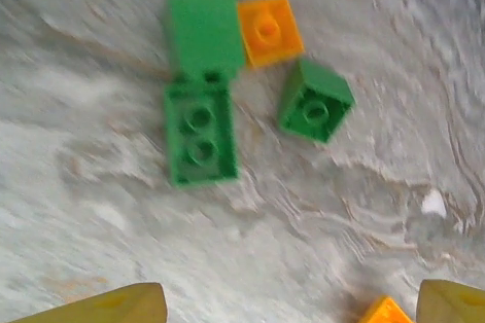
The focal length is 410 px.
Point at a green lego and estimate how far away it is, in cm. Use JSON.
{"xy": [316, 99], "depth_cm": 21.5}
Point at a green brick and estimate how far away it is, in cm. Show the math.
Location: (198, 105)
Opposite edges: (194, 81), (204, 184)
Span in pixels = √((204 - 194)² + (184 - 81)²) = 103 px
Real span ≈ 4.9 cm
Depth = focal length · real span / span in pixels = 410 · 4.9 / 103 = 19.5 cm
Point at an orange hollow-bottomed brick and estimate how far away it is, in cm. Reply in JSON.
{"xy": [271, 33], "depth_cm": 21.4}
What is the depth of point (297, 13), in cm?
24.1
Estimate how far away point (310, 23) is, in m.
0.244
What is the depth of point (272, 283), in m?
0.227
